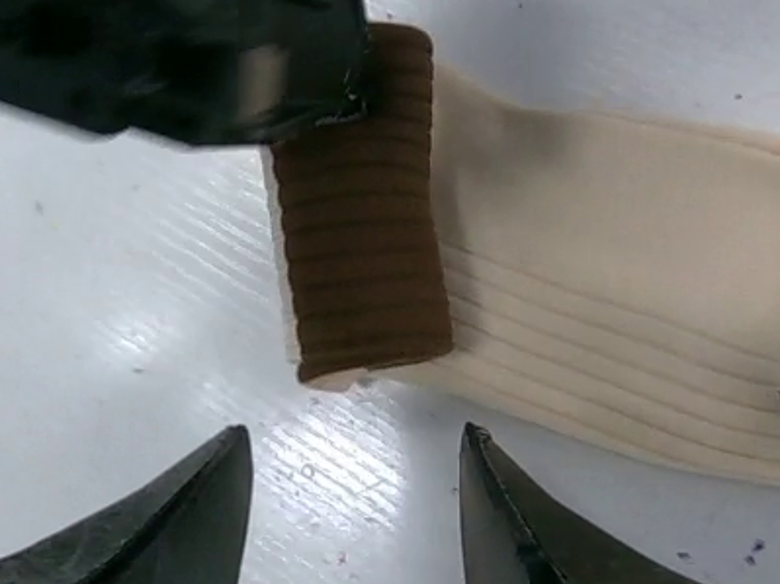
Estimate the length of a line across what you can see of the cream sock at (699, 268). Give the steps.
Real span: about 8.3 cm
Opposite edges: (653, 462), (734, 129)
Span in pixels = sqrt((734 - 653)^2 + (462 - 129)^2) = 343 px
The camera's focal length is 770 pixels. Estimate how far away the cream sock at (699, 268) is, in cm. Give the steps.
Depth = focal length * real span / span in pixels = 770 * 8.3 / 343 = 18.6 cm
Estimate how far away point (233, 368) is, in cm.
21.8
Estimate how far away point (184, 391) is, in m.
0.222
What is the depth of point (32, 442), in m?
0.236
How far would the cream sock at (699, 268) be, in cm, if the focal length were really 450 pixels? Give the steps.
Depth = focal length * real span / span in pixels = 450 * 8.3 / 343 = 10.9 cm
